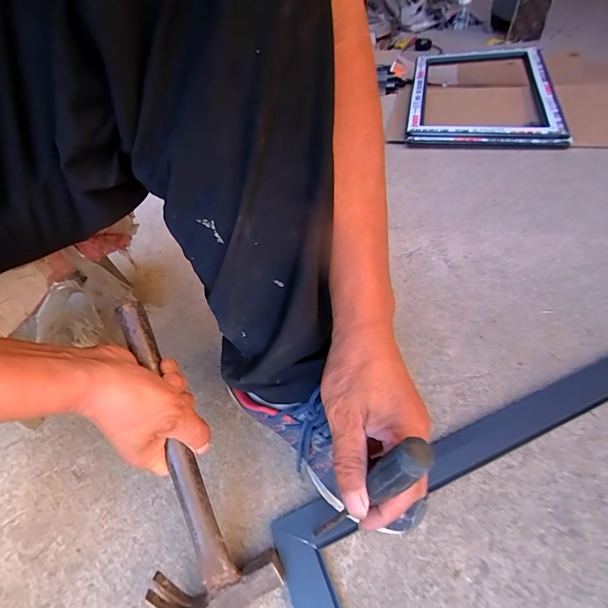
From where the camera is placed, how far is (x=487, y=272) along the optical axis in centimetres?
55.8

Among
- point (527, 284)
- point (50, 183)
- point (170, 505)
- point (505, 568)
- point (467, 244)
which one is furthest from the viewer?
point (467, 244)

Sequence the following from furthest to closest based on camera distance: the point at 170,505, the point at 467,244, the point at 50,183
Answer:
the point at 467,244 > the point at 170,505 > the point at 50,183

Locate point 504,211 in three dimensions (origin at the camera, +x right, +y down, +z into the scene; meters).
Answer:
(0.377, -0.173, 0.652)

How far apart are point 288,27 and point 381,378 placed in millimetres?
213

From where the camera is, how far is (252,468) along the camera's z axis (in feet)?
1.366

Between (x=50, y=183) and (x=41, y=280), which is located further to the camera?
(x=41, y=280)

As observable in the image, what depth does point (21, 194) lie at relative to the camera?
0.773ft

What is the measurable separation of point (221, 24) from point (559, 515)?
1.616ft

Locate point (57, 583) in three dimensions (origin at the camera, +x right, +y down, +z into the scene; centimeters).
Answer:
(-25.6, 29.1, 36.1)

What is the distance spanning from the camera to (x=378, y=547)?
1.163 ft

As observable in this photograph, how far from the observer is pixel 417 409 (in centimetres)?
25.2

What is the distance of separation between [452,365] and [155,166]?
43.3 centimetres

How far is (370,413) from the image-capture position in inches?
9.85

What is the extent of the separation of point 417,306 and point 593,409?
24.9cm

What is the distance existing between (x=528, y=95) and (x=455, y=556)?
37.13 inches

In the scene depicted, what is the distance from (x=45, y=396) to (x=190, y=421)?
11.4cm

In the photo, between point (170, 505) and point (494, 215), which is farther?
point (494, 215)

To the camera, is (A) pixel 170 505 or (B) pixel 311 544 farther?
(A) pixel 170 505

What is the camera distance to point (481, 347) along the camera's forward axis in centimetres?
48.4

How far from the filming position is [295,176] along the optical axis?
202 mm

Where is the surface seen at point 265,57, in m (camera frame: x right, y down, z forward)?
(-0.017, -0.110, 0.155)

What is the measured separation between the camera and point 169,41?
0.143m
